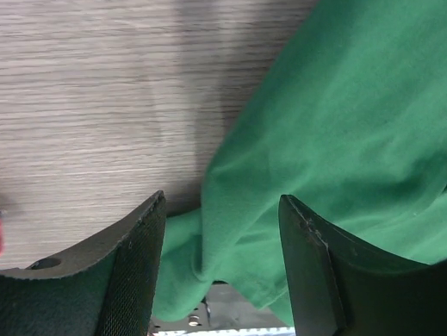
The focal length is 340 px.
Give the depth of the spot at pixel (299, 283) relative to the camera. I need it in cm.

Depth: 10.9 cm.

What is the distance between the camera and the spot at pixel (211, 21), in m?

I'd estimate 0.124 m.

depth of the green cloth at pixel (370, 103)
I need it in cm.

It's roughly 14.1 cm from the lens.

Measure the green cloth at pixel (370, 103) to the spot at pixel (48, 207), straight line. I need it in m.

~0.188 m

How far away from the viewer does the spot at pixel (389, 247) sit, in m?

Close to 0.222 m.

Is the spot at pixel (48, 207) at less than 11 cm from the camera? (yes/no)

no

